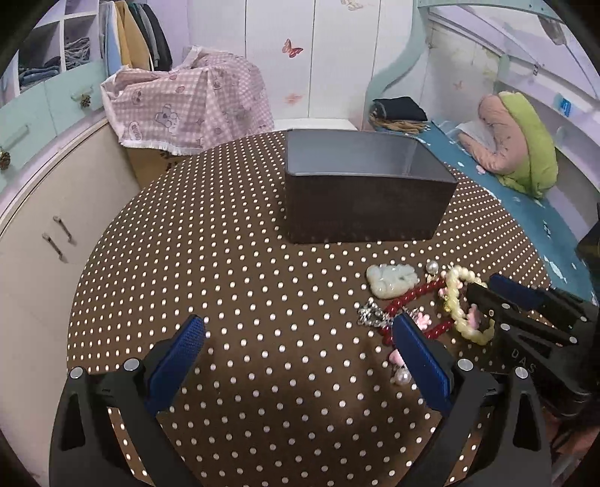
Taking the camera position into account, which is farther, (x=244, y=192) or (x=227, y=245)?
(x=244, y=192)

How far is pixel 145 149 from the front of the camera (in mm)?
718

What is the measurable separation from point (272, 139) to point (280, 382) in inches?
14.05

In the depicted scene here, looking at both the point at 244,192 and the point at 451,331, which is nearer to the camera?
the point at 451,331

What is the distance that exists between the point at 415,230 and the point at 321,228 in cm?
8.9

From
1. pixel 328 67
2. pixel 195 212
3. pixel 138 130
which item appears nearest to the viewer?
pixel 195 212

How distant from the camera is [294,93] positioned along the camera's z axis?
4.094 ft

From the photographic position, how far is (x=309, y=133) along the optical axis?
0.675 ft

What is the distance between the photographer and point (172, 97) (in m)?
0.57

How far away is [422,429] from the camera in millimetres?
99

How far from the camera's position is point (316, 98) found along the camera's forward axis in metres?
1.29

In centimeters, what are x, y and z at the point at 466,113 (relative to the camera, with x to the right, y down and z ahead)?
(131.9, -109.9, 125.0)

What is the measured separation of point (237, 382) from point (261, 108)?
4.342ft

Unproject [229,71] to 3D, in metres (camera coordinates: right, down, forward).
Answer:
(-0.283, -0.710, 0.681)

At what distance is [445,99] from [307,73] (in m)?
1.04

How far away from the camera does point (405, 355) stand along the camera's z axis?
0.09 meters

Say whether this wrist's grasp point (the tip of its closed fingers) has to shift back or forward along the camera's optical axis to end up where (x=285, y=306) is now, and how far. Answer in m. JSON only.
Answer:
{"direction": "forward", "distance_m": 0.031}

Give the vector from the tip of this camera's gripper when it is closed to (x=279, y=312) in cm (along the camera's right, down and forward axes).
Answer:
(-1.5, 0.8, 2.8)

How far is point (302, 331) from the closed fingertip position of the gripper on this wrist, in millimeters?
27

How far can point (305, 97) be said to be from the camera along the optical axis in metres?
1.28

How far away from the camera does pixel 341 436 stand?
102 mm

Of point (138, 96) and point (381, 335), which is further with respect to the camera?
point (138, 96)

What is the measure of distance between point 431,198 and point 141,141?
940 millimetres

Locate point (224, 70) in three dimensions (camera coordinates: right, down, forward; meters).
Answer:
(-0.284, -0.676, 0.635)

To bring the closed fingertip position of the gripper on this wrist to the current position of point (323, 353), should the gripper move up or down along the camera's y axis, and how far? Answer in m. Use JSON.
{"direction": "down", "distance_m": 0.031}

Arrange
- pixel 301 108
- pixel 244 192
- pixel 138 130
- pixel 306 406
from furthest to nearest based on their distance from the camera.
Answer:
pixel 301 108 > pixel 138 130 > pixel 244 192 > pixel 306 406

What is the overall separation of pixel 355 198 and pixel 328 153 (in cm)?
4.3
